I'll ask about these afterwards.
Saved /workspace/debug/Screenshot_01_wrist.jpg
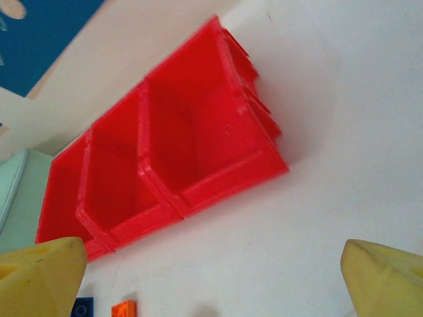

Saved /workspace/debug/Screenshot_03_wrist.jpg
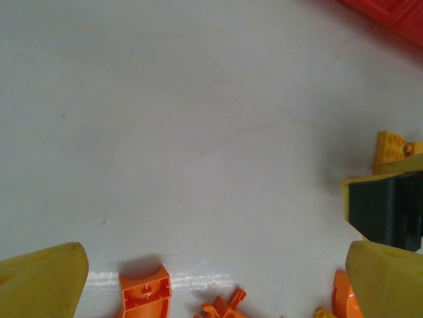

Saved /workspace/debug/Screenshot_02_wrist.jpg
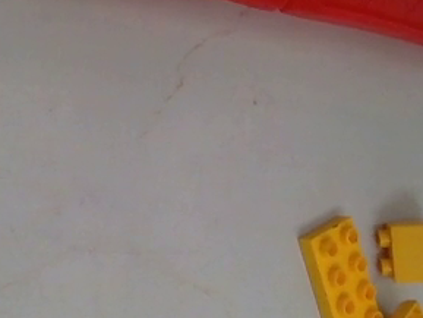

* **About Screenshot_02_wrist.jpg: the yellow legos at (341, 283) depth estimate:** 30 cm
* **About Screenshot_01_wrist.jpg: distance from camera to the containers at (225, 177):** 23 cm
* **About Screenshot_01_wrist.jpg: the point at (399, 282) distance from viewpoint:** 7 cm
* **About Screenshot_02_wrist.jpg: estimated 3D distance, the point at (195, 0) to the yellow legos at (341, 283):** 16 cm
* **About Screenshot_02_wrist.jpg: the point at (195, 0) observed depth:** 27 cm
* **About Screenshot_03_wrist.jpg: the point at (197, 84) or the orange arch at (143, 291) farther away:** The point at (197, 84)
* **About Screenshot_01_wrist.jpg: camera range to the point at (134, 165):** 41 cm
